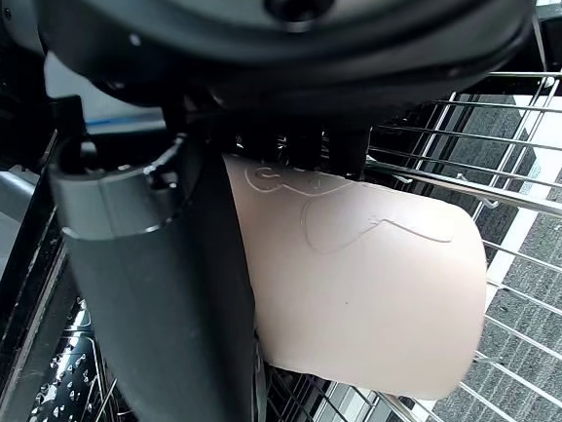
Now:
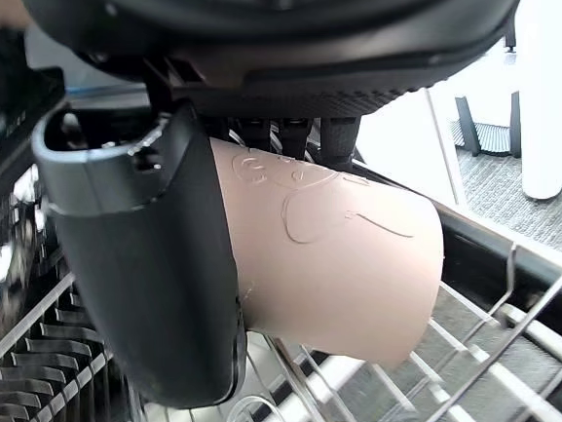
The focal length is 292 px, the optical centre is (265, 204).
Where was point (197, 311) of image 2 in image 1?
on the gripper
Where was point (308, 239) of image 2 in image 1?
moved
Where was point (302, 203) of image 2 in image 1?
moved
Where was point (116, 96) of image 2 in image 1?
moved
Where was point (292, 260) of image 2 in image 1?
moved
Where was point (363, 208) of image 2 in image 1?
moved
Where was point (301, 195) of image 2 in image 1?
moved
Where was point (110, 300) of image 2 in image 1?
on the gripper
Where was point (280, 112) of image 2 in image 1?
on the gripper
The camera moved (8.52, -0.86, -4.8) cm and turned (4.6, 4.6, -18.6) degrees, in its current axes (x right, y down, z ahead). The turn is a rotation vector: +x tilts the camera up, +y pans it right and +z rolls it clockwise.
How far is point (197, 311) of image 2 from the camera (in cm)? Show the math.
In image 1: it moves with the camera, so can't triangulate
Estimated depth ≈ 6.4 cm
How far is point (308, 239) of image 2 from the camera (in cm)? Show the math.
In image 1: it moved, so can't triangulate
Estimated depth ≈ 8.8 cm
